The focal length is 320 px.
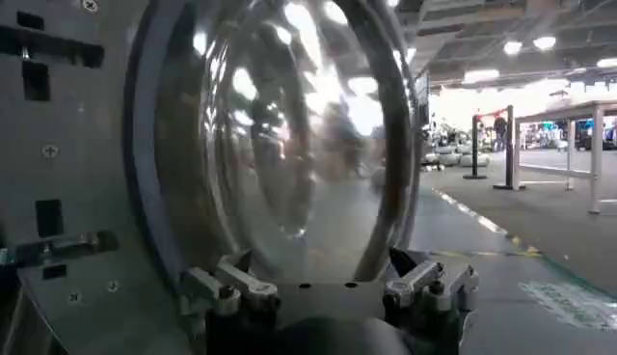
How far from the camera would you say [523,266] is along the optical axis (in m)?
1.37

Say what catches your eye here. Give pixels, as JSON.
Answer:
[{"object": "domed door glass", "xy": [290, 145]}]

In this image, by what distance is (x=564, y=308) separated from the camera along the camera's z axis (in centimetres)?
102.7

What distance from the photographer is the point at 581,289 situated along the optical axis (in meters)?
1.13
